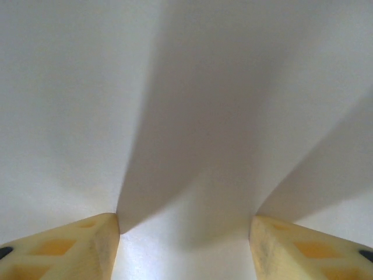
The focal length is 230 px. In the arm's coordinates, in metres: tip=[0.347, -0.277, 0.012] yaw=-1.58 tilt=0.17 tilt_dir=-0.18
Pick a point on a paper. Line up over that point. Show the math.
Paper: pixel (186, 116)
Spot straight below the gripper: (184, 225)
Error right in the picture ≈ 0.001 m
Error up in the picture ≈ 0.046 m
Picture right, in the arm's axes = (cos(yaw), sin(yaw)) = (cos(-1.58), sin(-1.58)) = (-0.009, -1.000)
Picture up, in the arm's axes = (-sin(yaw), cos(yaw)) = (1.000, -0.009)
Move = error right · picture right + error up · picture up = 0.001 · (-0.009, -1.000) + 0.046 · (1.000, -0.009) = (0.046, -0.001) m
Goal = tip + move = (0.347, -0.277) + (0.046, -0.001) = (0.393, -0.278) m
Distance to move = √(0.046² + (-0.001)²) = 0.046 m
Lined up before the move (within 0.02 m)? 0.046 ≥ 0.02, so no
